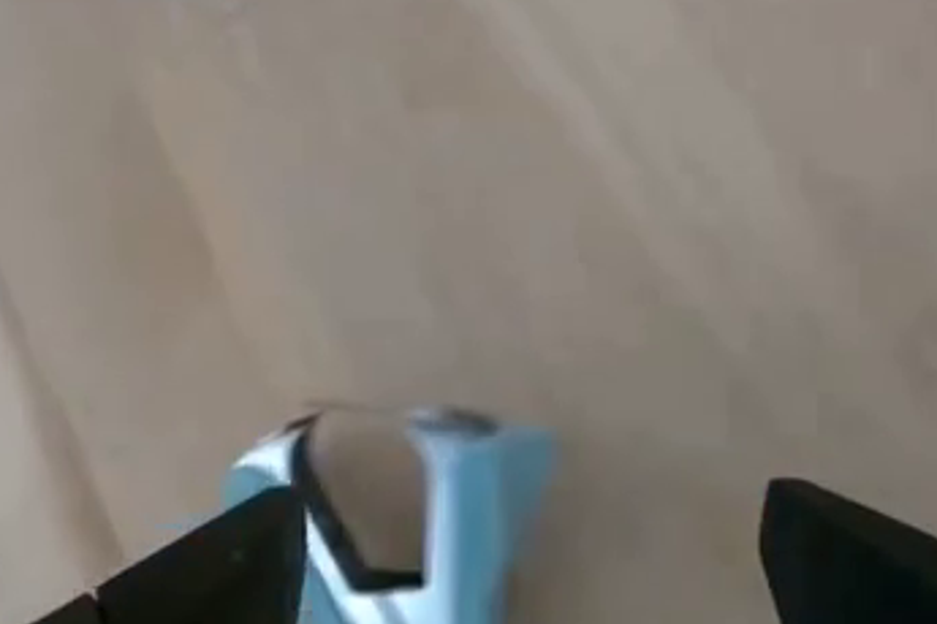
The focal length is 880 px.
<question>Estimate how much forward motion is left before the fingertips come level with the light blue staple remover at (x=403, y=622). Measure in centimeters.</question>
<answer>1.6 centimeters forward.</answer>
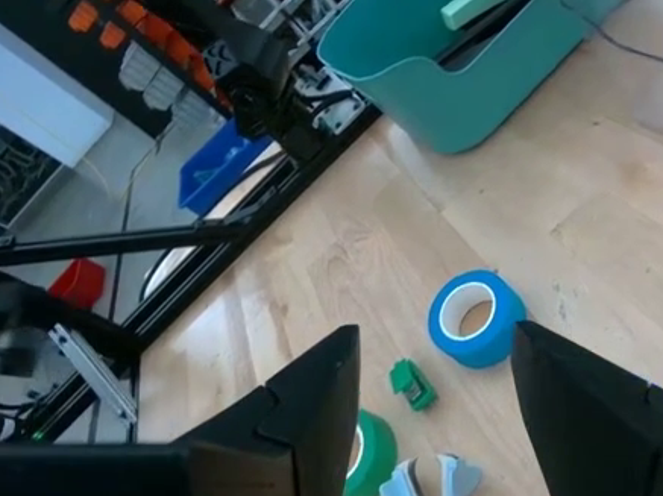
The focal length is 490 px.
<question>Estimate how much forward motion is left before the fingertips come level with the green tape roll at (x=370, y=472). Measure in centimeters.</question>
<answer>15.0 centimeters forward.</answer>
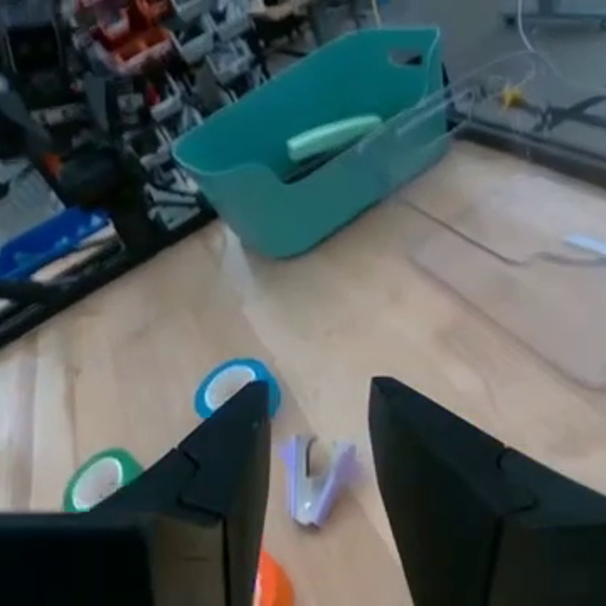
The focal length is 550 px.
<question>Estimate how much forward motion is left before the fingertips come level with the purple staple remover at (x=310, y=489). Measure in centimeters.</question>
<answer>17.6 centimeters forward.</answer>
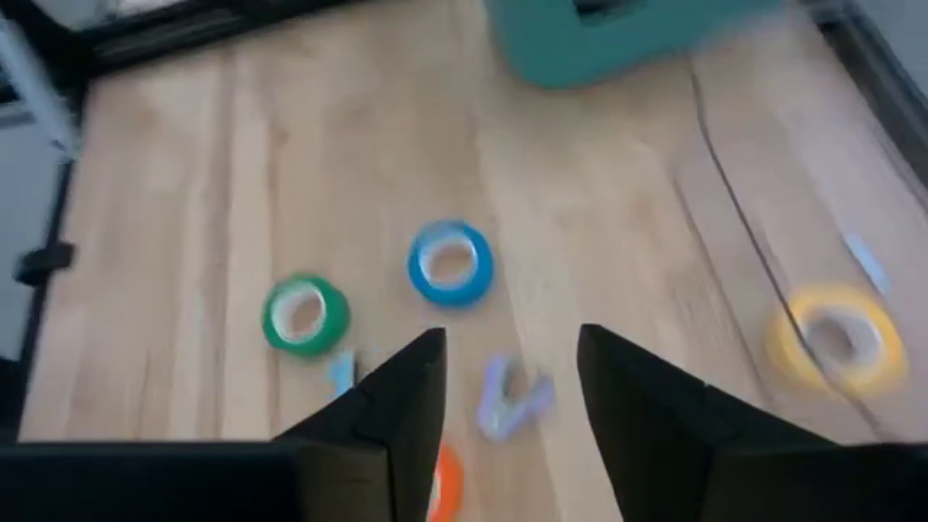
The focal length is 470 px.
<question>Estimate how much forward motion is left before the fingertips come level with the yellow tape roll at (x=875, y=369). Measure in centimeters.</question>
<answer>13.6 centimeters forward.</answer>
